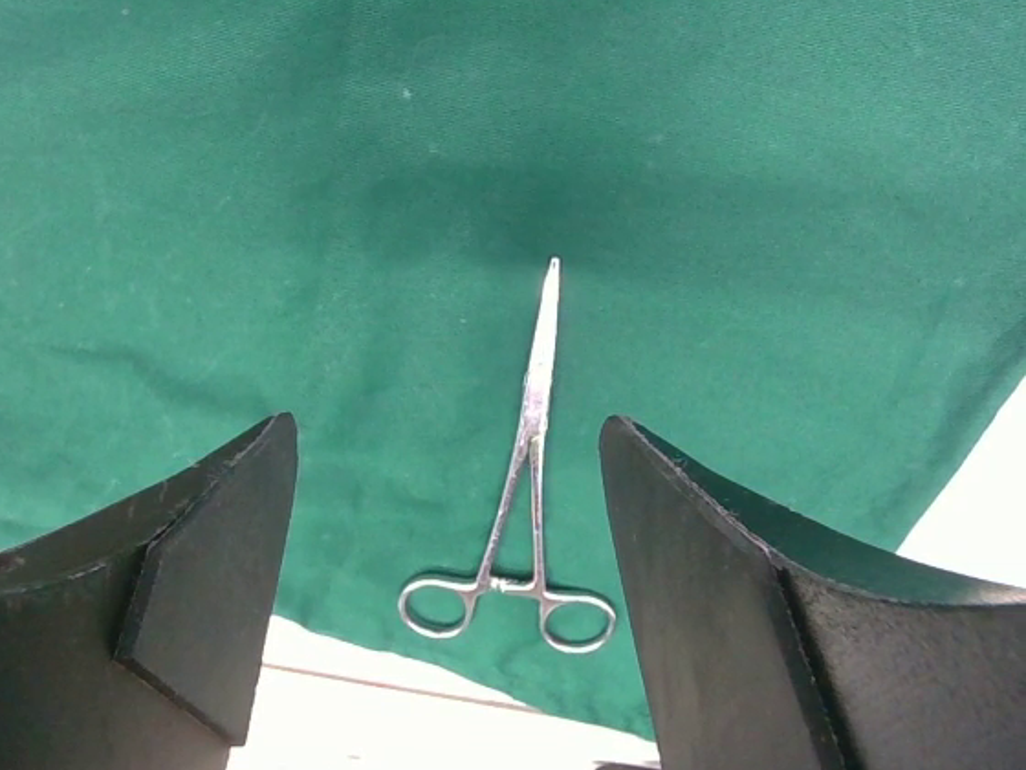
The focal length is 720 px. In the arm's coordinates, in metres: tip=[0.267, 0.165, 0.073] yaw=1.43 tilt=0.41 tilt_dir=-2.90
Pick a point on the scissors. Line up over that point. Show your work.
Scissors: pixel (539, 376)
Where the gripper would land: (485, 305)
Gap right in the image: about 0.016 m
Gap up in the image: about -0.022 m
Image right, in the arm's axes = (cos(yaw), sin(yaw)) = (cos(1.43), sin(1.43)) = (0.140, 0.990)
Image up, in the arm's axes = (-sin(yaw), cos(yaw)) = (-0.990, 0.140)
Move = gap right * image right + gap up * image up = 0.016 * (0.140, 0.990) + (-0.022) * (-0.990, 0.140) = (0.024, 0.013) m
New position = tip + move = (0.267, 0.165) + (0.024, 0.013) = (0.291, 0.178) m
Length of the move = sqrt(0.024^2 + 0.013^2) = 0.027 m
Already lined up (within 0.02 m)? 0.027 >= 0.02, so no
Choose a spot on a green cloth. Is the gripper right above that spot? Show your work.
Green cloth: pixel (239, 160)
Where the gripper would land: (485, 305)
Gap right in the image: about -0.066 m
Gap up in the image: about 0.040 m
Image right, in the arm's axes = (cos(yaw), sin(yaw)) = (cos(1.43), sin(1.43)) = (0.140, 0.990)
Image up, in the arm's axes = (-sin(yaw), cos(yaw)) = (-0.990, 0.140)
Move = gap right * image right + gap up * image up = -0.066 * (0.140, 0.990) + 0.040 * (-0.990, 0.140) = (-0.049, -0.060) m
New position = tip + move = (0.267, 0.165) + (-0.049, -0.060) = (0.218, 0.105) m
Length of the move = sqrt((-0.049)^2 + (-0.060)^2) = 0.077 m
Lined up (within 0.02 m)? 0.077 >= 0.02, so no
